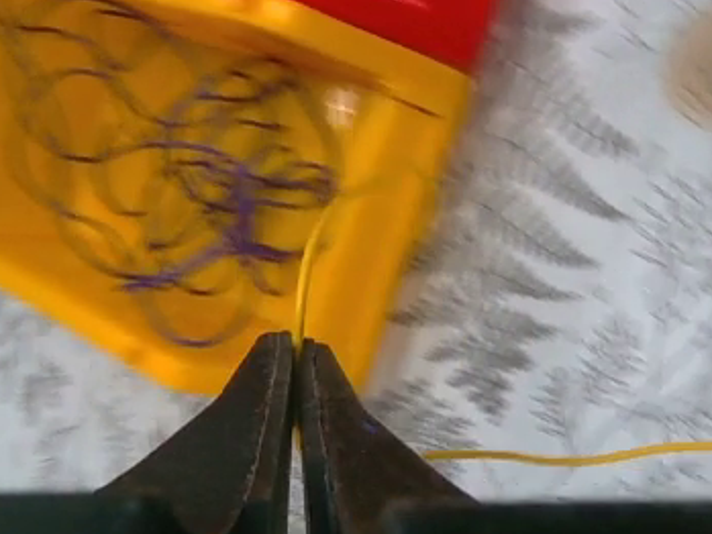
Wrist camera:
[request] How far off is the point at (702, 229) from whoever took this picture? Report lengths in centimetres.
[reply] Roughly 25.7 cm.
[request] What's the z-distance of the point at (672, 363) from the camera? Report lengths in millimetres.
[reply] Roughly 260 mm.
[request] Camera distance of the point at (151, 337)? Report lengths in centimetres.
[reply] Roughly 24.8 cm.
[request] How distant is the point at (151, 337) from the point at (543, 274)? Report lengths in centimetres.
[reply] Roughly 13.2 cm.
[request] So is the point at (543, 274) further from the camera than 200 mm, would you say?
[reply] Yes.
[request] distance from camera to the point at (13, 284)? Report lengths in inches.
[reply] Roughly 10.6 in.
